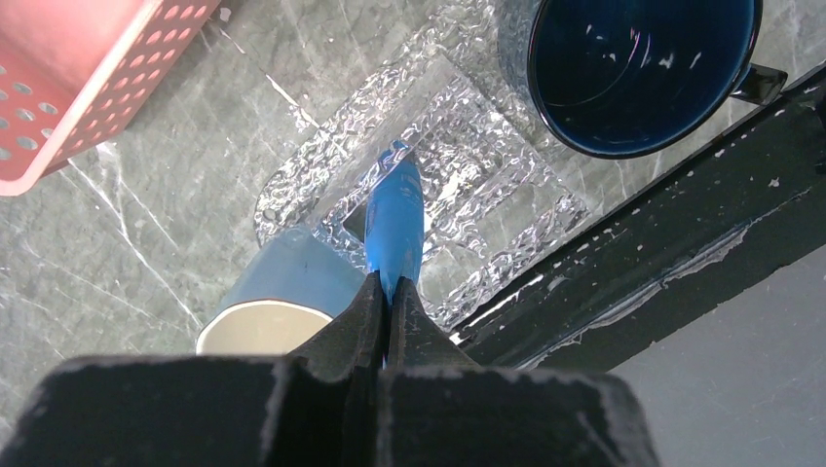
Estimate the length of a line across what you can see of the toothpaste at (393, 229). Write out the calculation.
True span: about 2.5 cm
Edge pixels: (365, 229), (423, 229)
Span in pixels = 423 - 365 = 58 px
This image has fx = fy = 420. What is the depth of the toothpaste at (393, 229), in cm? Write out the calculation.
Depth = focal length * true span / span in pixels = 420 * 2.5 / 58 = 18.1 cm
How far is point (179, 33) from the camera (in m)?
0.21
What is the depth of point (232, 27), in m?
0.24
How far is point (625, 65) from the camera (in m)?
0.23
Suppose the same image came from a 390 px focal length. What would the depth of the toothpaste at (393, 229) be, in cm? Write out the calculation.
Depth = focal length * true span / span in pixels = 390 * 2.5 / 58 = 16.8 cm
